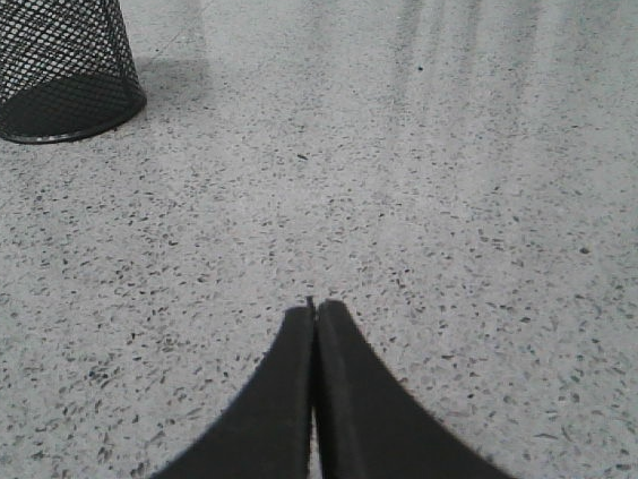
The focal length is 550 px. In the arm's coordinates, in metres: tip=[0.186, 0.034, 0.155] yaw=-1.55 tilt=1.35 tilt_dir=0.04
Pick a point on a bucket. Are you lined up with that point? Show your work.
Bucket: pixel (52, 39)
Where the gripper would land, going straight down: (335, 465)
Error right in the picture ≈ -0.120 m
Error up in the picture ≈ 0.182 m
Picture right, in the arm's axes = (cos(yaw), sin(yaw)) = (cos(-1.55), sin(-1.55)) = (0.021, -1.000)
Picture up, in the arm's axes = (-sin(yaw), cos(yaw)) = (1.000, 0.021)
Move = error right * picture right + error up * picture up = -0.120 * (0.021, -1.000) + 0.182 * (1.000, 0.021) = (0.179, 0.124) m
Goal = tip + move = (0.186, 0.034) + (0.179, 0.124) = (0.365, 0.158) m
Length of the move = sqrt(0.179^2 + 0.124^2) = 0.218 m
Lined up (within 0.02 m)? 0.218 >= 0.02, so no
